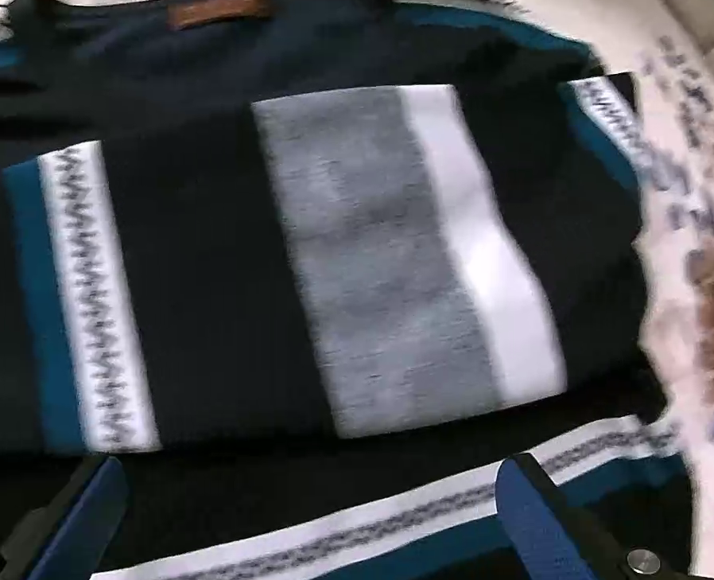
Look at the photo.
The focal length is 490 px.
> What is the distance between the navy sweater seen at (194, 275) and the surface at (649, 331), measured point to point (millimetres)? Answer in JSON.
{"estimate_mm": 272}
> Distance from camera to the surface at (649, 331) minus distance to the surface at (278, 523): what is it (millimetres)? Answer in JSON.
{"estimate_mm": 96}
> Which of the surface at (306, 292) and the surface at (368, 52) is the camera farther from? Answer in JSON.
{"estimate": "surface at (368, 52)"}
> How far off is the navy sweater seen at (194, 275) from whoever took this picture (millimetres)? Answer in JSON.
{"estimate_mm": 184}
